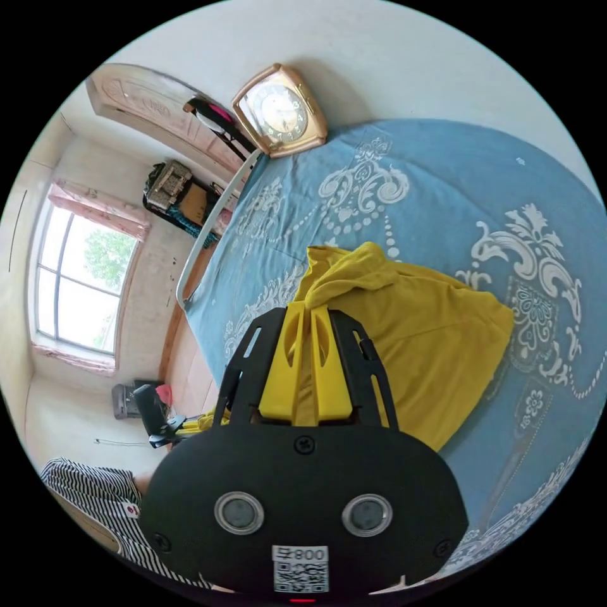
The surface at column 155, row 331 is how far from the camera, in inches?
Roughly 122 inches
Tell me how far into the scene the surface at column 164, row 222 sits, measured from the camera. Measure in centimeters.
Roughly 244 centimeters
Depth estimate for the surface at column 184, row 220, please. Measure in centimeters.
Roughly 213 centimeters
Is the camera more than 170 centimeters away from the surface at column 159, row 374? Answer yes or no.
Yes
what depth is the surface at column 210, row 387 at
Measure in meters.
Roughly 2.07 meters
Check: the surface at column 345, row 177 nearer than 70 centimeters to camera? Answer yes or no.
Yes
